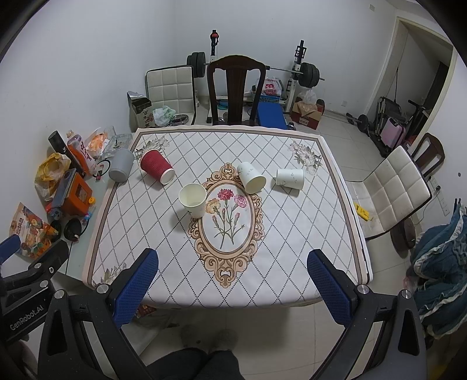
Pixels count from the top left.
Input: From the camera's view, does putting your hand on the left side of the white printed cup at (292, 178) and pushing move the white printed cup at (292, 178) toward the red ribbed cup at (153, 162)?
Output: no
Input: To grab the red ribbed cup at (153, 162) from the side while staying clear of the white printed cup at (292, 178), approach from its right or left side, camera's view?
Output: left
